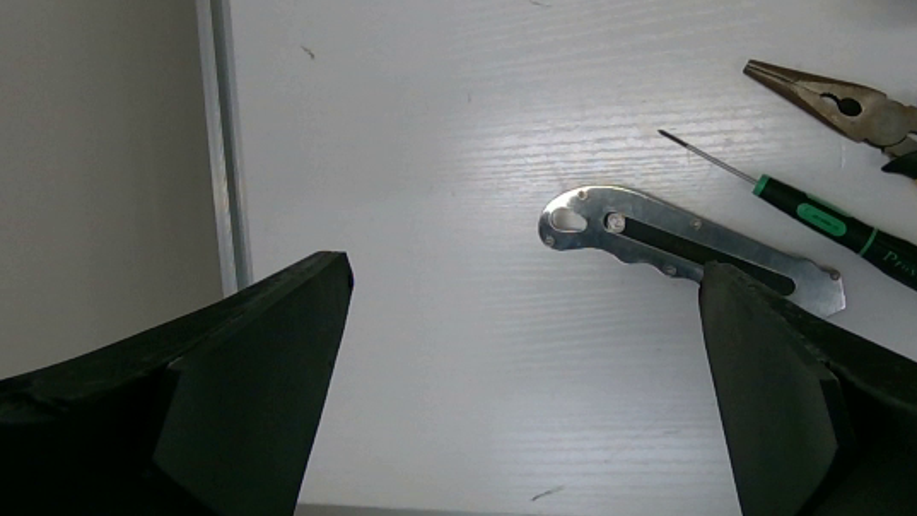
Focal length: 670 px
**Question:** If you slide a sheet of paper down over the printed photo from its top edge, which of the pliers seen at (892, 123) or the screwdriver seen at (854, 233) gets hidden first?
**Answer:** the pliers

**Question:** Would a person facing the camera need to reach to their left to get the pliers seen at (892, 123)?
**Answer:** yes

